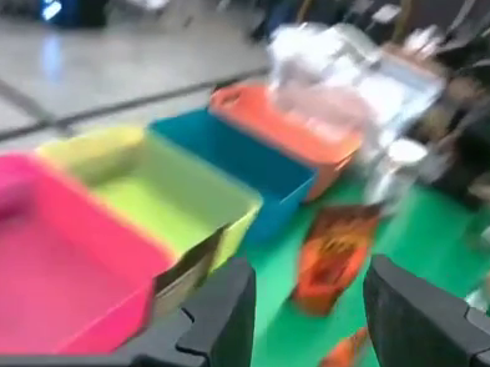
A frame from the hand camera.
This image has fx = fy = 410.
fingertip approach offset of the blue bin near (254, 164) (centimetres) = 43.3
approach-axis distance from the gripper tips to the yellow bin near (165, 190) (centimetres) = 33.7
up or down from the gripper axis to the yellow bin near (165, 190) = down
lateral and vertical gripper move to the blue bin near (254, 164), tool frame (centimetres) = left 3.3 and down 7.7
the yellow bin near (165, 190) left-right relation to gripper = left
